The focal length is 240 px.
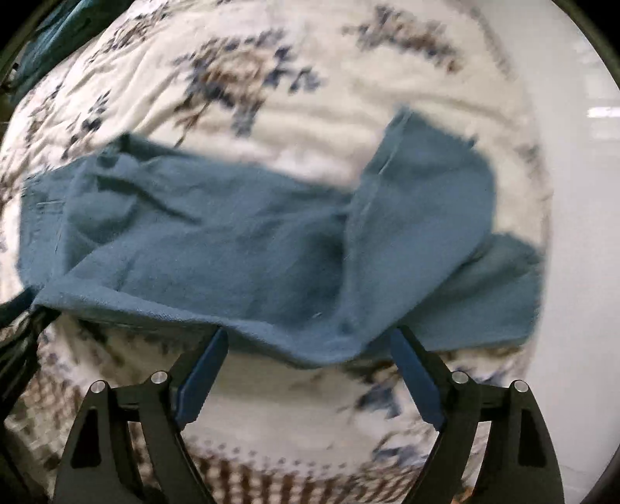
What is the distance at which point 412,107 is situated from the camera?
0.811 feet

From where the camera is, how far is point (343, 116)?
0.794 ft

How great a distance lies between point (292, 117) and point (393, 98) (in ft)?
0.45

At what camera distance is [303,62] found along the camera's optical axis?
9.50 inches

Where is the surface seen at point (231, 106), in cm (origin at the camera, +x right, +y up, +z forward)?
(-9.5, 19.2, 23.7)

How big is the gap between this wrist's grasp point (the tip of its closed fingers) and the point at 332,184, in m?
0.17

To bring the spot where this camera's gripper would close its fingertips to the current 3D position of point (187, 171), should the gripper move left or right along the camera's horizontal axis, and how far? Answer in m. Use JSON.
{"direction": "left", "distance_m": 0.135}

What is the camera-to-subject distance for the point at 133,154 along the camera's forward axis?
8.88 inches

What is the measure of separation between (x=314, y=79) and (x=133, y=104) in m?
0.27

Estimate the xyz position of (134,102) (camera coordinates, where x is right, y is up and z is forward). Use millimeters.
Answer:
(-268, 247, 229)

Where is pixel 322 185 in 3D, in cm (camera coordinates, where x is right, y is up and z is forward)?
(1.4, 8.0, 24.1)

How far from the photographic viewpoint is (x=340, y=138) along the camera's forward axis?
242mm

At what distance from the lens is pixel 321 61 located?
0.24 m

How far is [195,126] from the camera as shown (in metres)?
0.24

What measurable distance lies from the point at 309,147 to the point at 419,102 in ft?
0.58

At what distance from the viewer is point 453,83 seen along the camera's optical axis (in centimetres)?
25.8

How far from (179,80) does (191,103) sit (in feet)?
0.21

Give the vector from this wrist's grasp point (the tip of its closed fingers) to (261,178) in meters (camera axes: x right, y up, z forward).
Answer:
(-0.050, 0.124, 0.104)

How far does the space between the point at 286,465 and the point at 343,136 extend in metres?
0.39

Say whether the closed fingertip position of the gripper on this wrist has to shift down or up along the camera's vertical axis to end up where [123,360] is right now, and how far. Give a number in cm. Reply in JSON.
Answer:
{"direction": "down", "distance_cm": 8.5}

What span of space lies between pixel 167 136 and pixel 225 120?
81 mm

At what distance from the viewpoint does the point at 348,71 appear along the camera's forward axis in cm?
24.3
